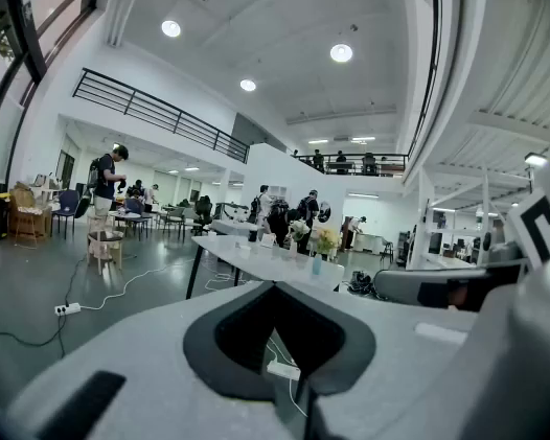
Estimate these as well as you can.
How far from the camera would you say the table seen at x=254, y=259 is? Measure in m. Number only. 1.030
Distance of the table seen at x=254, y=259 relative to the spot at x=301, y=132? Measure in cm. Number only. 828.6
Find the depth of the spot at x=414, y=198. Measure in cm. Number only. 421.5
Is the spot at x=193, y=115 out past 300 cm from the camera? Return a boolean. True
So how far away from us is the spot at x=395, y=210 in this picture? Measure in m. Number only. 4.560
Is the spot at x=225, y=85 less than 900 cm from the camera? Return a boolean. True
